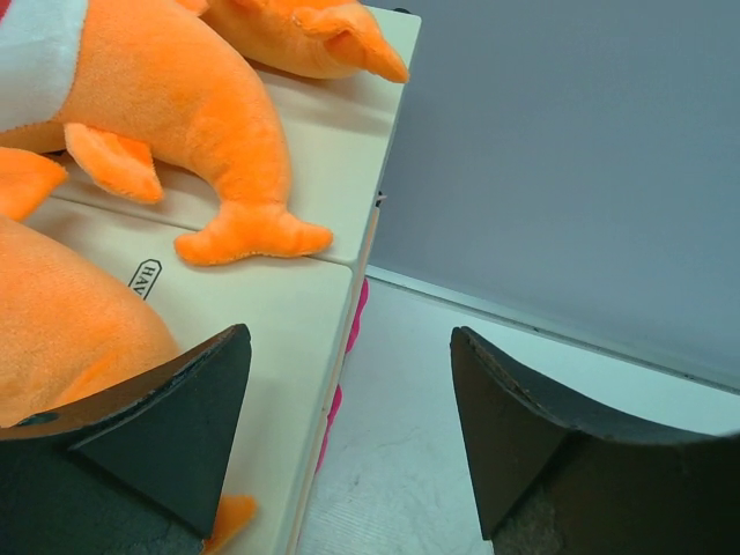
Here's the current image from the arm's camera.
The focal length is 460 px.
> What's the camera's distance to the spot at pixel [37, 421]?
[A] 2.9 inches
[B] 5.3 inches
A
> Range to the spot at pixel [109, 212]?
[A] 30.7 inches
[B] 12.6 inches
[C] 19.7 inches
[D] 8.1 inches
D
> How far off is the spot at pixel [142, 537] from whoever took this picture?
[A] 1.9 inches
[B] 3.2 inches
B
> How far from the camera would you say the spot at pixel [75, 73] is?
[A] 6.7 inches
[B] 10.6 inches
A
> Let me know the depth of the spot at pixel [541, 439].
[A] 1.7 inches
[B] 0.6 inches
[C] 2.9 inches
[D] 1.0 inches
C
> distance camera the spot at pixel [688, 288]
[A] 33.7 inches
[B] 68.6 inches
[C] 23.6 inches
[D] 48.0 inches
C
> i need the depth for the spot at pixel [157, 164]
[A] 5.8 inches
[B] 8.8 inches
B
